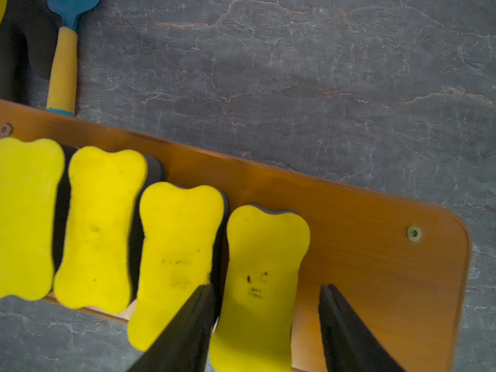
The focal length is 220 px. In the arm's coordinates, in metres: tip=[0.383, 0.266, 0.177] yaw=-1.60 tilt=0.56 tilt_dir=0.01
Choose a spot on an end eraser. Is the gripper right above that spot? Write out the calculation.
End eraser: at (265, 242)
Going straight down, the gripper lands at: (265, 299)
Error right in the image ≈ 0.000 m
Error up in the image ≈ 0.023 m
Image right, in the arm's axes = (cos(yaw), sin(yaw)) = (cos(-1.60), sin(-1.60)) = (-0.029, -1.000)
Image up, in the arm's axes = (-sin(yaw), cos(yaw)) = (1.000, -0.029)
Move = error right × image right + error up × image up = 0.000 × (-0.029, -1.000) + 0.023 × (1.000, -0.029) = (0.023, -0.001) m
Goal = tip + move = (0.383, 0.266) + (0.023, -0.001) = (0.406, 0.265) m
Distance to move = √(0.023² + (-0.001)²) = 0.023 m
Lined up (within 0.02 m)? 0.023 ≥ 0.02, so no
